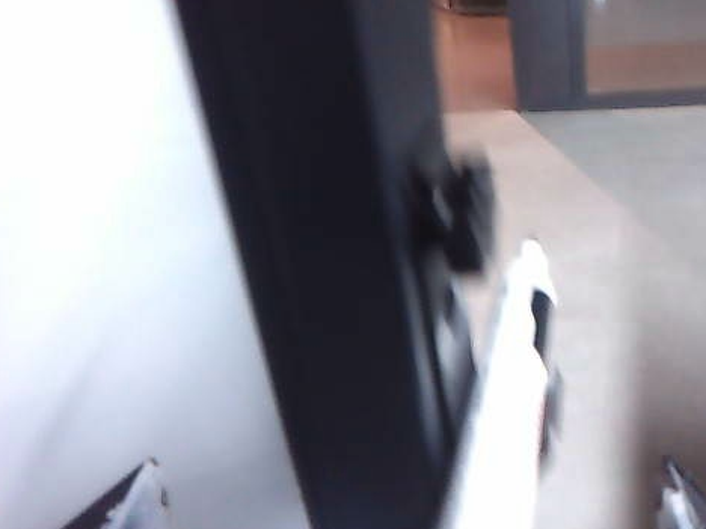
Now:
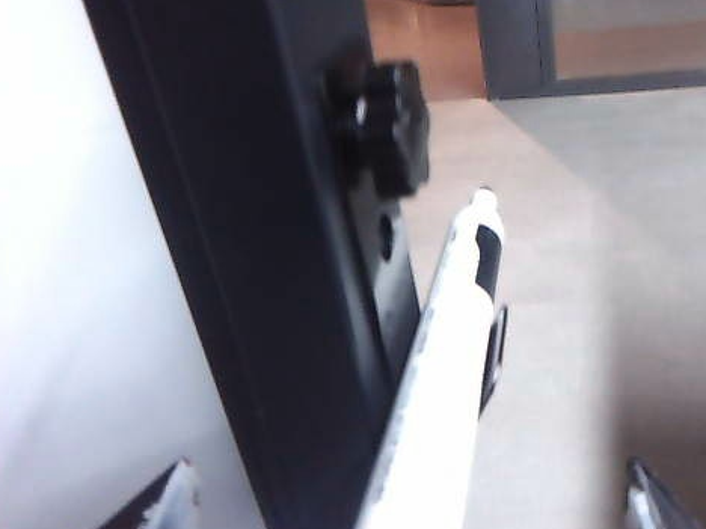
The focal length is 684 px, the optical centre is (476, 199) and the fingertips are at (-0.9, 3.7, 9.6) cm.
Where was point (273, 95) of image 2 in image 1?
[362, 184]
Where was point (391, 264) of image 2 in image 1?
[452, 328]
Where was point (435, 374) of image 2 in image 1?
[493, 445]
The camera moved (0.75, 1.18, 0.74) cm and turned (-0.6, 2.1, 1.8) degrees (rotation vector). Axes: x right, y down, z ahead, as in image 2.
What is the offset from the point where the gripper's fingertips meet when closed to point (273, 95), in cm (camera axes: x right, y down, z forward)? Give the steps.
Same point in image 1: (362, 184)
Lens distortion: small
With the camera's turn undone = (362, 184) rotated by (0.6, -2.1, -1.8) degrees = (336, 181)
Shift in y = 181 − 95 = 86 px
Pixels from centre = 181 − 199 = -18 px
Depth = (focal length × move down − pixels from centre × move ahead) ÷ shift = (684 × 1.18 − (-18) × 0.74) ÷ 86 = (807.12 − (-13.32)) ÷ 86 = 820.44 ÷ 86 = 9.5 cm
Right of the camera = (x − centre x) × depth ÷ focal length = (273 − 476) × 9.5 ÷ 684 = -2.8 cm
Down from the camera = (y − centre y) × depth ÷ focal length = (95 − 199) × 9.5 ÷ 684 = -1.4 cm
From the fingertips = (right, down, depth) − fingertips = (-2.8, -1.4, 9.5) − (-0.9, 3.7, 9.6) = (-1.9, -5.1, -0.1) cm
Between the fingers? no
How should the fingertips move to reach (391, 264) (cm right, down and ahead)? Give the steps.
Same point in image 1: (452, 328)
Lens distortion: small
With the camera's turn undone = (452, 328) rotated by (0.6, -2.1, -1.8) degrees = (431, 322)
Shift in y = 322 − 264 = 58 px
Pixels from centre = 322 − 199 = 123 px
Depth = (focal length × move down − pixels from centre × move ahead) ÷ shift = (684 × 1.18 − 123 × 0.74) ÷ 58 = (807.12 − 91.02) ÷ 58 = 716.1 ÷ 58 = 12.3 cm
Right of the camera = (x − centre x) × depth ÷ focal length = (391 − 476) × 12.3 ÷ 684 = -1.5 cm
Down from the camera = (y − centre y) × depth ÷ focal length = (264 − 199) × 12.3 ÷ 684 = 1.2 cm
From the fingertips = (right, down, depth) − fingertips = (-1.5, 1.2, 12.3) − (-0.9, 3.7, 9.6) = (-0.6, -2.5, 2.7) cm
Between the fingers? no
